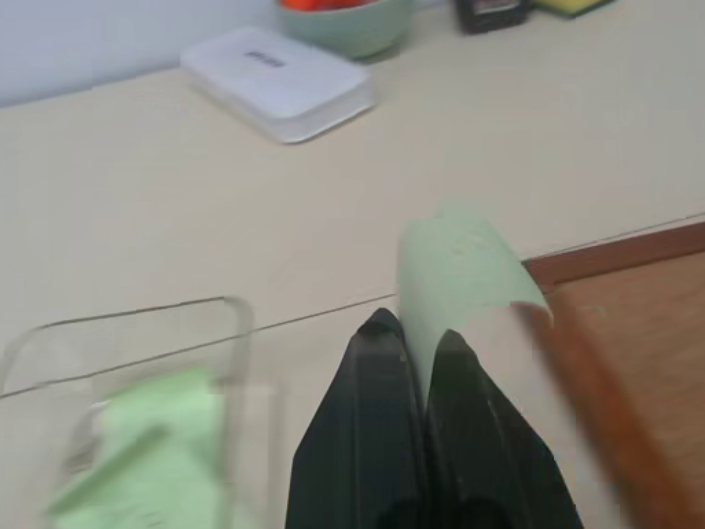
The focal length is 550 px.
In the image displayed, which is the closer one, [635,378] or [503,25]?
[635,378]

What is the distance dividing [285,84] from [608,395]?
0.34 metres

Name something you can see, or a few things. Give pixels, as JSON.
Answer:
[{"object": "green note", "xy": [458, 276]}]

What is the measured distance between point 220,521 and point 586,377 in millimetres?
155

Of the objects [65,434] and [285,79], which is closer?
[65,434]

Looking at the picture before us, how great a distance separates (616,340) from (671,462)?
5.8 centimetres

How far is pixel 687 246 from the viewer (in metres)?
0.27

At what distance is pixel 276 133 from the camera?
43.1cm

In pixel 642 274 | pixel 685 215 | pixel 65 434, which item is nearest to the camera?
pixel 65 434

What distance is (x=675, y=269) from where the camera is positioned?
0.848ft

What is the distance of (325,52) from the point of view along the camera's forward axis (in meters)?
0.47

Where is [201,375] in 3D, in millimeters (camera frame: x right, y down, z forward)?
(-68, 50, 240)

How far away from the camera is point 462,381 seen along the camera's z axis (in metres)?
0.07

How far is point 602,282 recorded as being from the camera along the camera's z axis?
0.26 metres

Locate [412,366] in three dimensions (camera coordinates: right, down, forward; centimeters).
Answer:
(0.9, 1.6, 8.4)

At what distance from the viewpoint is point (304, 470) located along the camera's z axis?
0.06 meters

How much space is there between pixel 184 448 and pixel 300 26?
398mm

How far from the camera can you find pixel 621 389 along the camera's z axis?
215 millimetres
